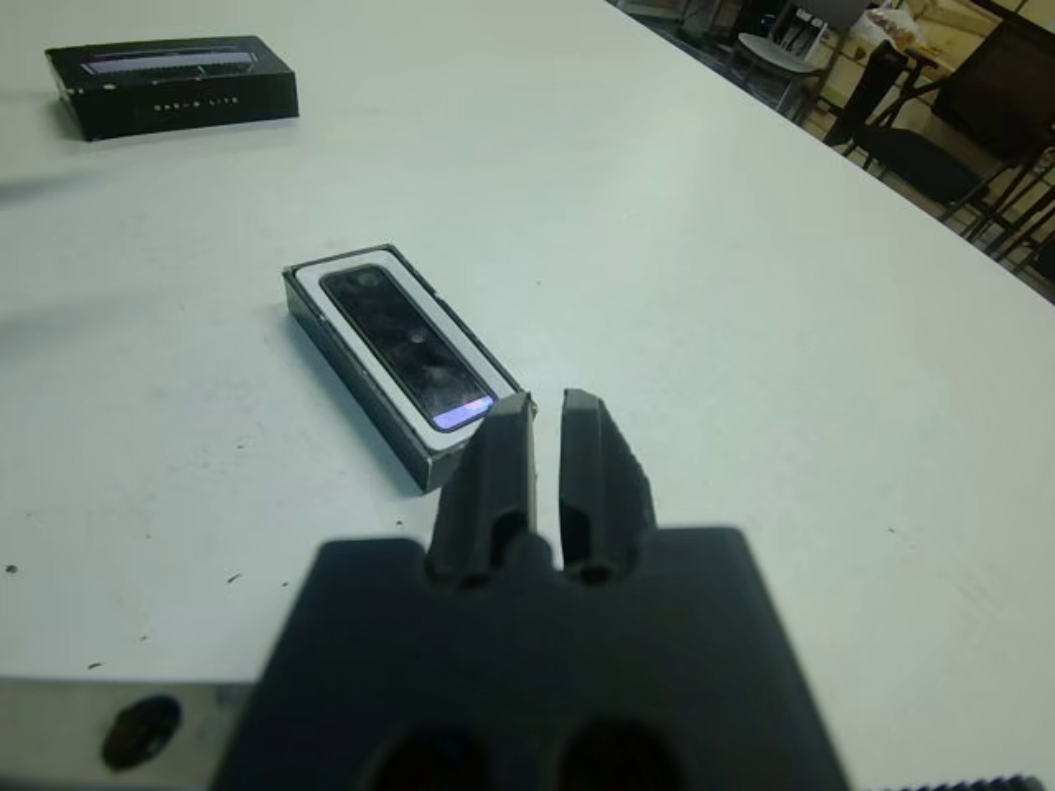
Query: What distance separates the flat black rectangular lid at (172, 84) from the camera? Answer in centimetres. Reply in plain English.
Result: The z-distance from the camera to the flat black rectangular lid at (172, 84) is 24.4 cm.
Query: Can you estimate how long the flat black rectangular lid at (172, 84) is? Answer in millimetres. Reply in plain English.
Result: The maximum extent of the flat black rectangular lid at (172, 84) is roughly 111 mm.
